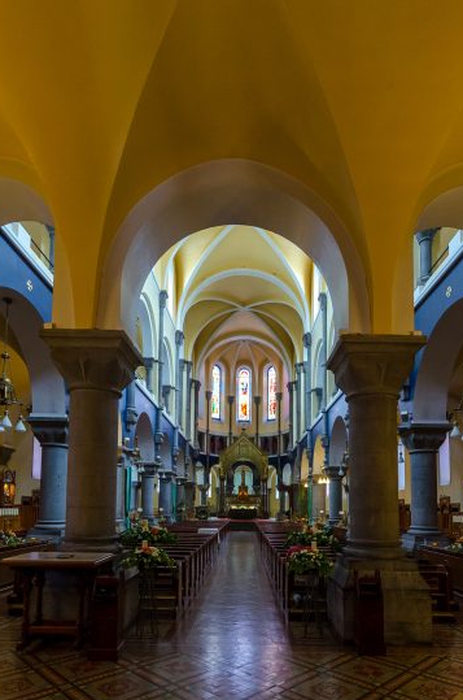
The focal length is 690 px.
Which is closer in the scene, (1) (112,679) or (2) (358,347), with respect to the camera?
(1) (112,679)

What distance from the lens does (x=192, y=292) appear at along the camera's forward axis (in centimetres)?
3027

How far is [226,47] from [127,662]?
714cm

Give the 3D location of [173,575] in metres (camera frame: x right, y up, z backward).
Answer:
(-0.90, -3.48, -10.68)

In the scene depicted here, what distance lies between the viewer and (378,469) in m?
8.99

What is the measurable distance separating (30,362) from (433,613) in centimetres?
1012

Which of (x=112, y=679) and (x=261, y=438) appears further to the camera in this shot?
(x=261, y=438)

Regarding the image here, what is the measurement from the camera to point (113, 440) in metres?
9.54

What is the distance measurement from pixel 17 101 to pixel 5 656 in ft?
21.0

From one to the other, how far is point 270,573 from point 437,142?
10.1 meters

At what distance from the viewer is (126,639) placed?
852cm

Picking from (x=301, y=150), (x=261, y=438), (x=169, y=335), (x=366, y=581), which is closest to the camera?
(x=366, y=581)

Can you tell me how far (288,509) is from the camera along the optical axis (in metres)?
44.4

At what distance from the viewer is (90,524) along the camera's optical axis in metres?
9.12

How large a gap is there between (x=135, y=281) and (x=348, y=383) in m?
3.80

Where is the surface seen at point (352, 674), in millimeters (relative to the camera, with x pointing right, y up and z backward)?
(1218, -3272, -6985)

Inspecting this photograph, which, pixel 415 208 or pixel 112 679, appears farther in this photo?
pixel 415 208

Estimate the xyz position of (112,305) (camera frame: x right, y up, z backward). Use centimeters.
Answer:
(-168, 62, -978)

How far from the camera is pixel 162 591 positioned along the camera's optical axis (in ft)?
36.0

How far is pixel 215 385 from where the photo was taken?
167ft

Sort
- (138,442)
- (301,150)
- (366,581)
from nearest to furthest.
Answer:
(366,581)
(301,150)
(138,442)

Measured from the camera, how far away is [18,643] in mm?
8051

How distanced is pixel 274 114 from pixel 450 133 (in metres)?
2.29
